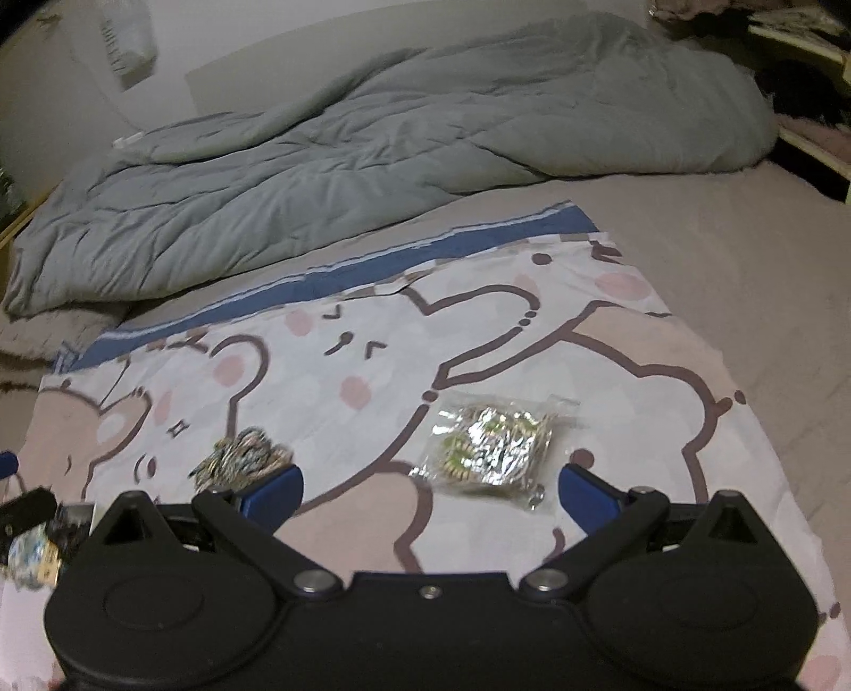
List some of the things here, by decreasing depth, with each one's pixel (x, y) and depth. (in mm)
1. grey comforter: [406, 134], 591 mm
2. white cartoon print blanket: [349, 381], 391 mm
3. clear plastic packet: [487, 445], 282 mm

